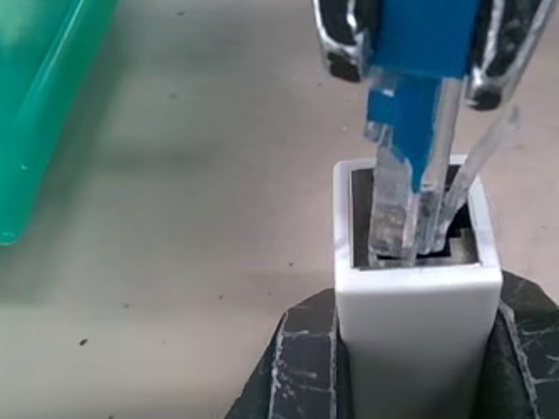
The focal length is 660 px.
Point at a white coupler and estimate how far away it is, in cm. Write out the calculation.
Pixel: (414, 315)
Edge pixels: (337, 298), (499, 298)
Apparent size = 499 - 337 = 162 px
Physical size: about 1.8 cm
Depth = focal length * physical size / apparent size = 660 * 1.8 / 162 = 7.3 cm
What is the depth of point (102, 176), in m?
0.13
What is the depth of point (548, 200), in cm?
11.7
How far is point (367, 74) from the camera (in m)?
0.06
